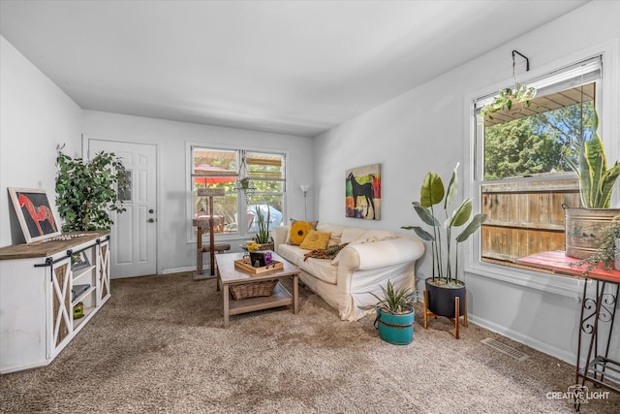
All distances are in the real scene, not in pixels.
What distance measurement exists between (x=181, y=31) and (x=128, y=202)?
9.56ft

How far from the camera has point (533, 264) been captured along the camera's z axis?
1566 mm

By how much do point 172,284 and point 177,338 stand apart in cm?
166

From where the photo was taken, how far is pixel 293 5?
6.05 feet

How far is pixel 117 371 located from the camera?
1.85 meters

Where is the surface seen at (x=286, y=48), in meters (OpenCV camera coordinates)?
(-0.20, -1.36, 2.37)

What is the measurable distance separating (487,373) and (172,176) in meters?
4.50

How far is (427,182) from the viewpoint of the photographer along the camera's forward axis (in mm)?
2473

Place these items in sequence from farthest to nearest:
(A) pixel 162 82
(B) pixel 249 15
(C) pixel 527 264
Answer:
(A) pixel 162 82, (B) pixel 249 15, (C) pixel 527 264

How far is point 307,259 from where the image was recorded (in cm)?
337

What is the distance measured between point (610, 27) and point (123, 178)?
4693mm

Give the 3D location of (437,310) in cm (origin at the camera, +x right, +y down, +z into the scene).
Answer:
(110, 90, 237)

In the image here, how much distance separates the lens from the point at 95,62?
2.59 m

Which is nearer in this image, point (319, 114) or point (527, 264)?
point (527, 264)

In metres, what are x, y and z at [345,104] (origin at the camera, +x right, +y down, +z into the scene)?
(0.47, -1.38, 3.67)

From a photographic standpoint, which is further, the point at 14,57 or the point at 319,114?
the point at 319,114

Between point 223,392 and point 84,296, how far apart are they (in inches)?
72.6

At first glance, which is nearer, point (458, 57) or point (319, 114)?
point (458, 57)

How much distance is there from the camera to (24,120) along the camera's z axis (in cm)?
247

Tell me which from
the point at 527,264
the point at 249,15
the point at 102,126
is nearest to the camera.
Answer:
the point at 527,264

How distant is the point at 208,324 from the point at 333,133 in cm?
354

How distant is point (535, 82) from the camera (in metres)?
2.13

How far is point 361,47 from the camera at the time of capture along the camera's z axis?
7.70ft
